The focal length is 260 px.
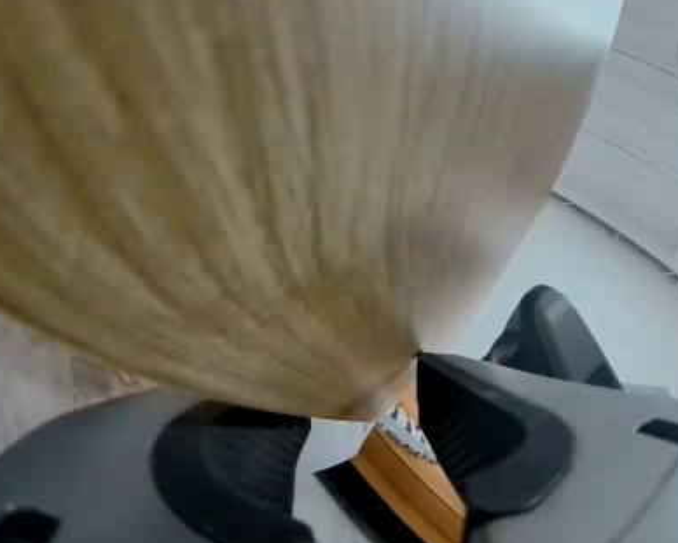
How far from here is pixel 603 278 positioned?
4.877 ft

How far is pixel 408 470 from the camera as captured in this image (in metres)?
0.729

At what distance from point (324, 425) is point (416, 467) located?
1.658 feet

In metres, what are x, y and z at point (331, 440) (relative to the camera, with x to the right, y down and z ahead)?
(-0.020, 0.326, 0.477)

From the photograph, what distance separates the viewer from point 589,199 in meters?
1.663

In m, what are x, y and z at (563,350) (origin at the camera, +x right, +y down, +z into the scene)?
(0.133, 0.053, 0.127)

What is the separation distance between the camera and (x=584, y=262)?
1.585m

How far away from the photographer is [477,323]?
157.5 cm

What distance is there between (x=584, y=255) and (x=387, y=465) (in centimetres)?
212.8

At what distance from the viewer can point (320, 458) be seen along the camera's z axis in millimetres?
475

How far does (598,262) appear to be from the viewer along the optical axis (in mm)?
1552

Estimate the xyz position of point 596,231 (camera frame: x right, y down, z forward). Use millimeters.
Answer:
(2256, -273, 1681)

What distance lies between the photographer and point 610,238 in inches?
63.60

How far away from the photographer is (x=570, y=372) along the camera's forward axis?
0.405 feet
